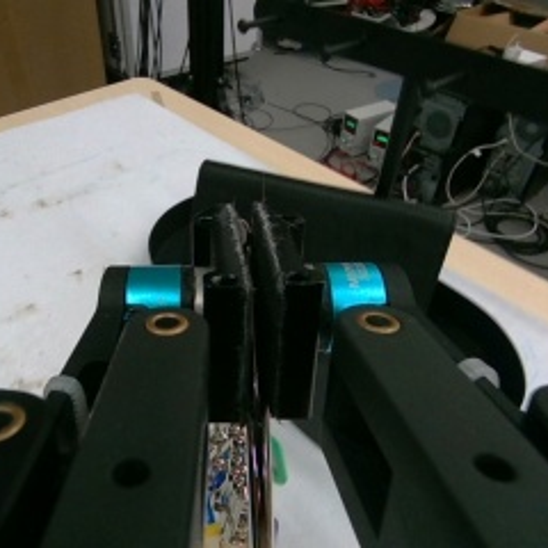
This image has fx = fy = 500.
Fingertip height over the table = 20 centimeters.
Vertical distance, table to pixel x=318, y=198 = 9 centimeters.
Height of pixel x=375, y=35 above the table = 19 centimeters.
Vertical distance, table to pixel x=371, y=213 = 9 centimeters.
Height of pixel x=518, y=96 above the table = 18 centimeters.
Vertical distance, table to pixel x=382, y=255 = 6 centimeters.
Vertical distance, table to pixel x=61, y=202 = 0 centimeters.
